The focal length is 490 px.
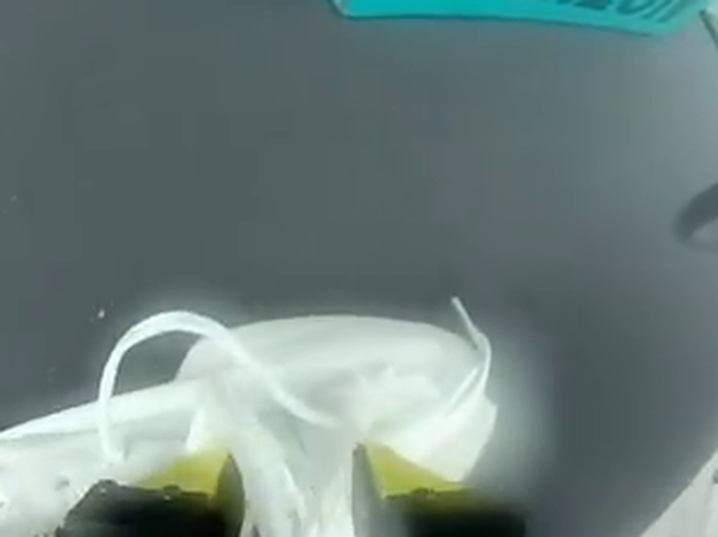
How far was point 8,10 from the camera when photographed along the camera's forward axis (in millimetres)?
185

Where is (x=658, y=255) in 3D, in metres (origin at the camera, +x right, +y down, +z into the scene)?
(0.231, -0.009, 0.324)

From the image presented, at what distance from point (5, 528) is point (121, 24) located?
0.240 m

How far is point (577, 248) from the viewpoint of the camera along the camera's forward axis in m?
0.288

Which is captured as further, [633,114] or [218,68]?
[633,114]

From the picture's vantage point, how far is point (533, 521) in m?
0.245

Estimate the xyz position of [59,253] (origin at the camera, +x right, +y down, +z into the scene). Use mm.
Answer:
(-128, -6, 182)

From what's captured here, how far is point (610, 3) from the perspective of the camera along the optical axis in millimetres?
311

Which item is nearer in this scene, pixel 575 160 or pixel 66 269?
pixel 66 269

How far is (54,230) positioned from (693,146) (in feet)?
1.668

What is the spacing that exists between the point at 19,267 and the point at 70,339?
0.130 ft

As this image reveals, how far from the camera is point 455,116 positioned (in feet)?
0.885

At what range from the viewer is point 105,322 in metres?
0.185

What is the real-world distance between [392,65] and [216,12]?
10.2 centimetres

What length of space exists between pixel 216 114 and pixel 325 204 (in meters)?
0.068

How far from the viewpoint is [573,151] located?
304 mm

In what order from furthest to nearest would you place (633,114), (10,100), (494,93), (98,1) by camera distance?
(633,114) > (494,93) > (98,1) > (10,100)

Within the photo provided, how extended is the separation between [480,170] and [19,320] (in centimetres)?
24.7

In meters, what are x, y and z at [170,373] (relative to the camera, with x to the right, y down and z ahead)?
(-0.078, 0.045, 0.191)

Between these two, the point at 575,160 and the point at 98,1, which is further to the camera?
the point at 575,160

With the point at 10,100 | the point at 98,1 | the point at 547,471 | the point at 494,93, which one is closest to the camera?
the point at 10,100

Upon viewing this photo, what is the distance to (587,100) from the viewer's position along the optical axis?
0.322 m

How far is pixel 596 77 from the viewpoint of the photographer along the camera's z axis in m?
0.334
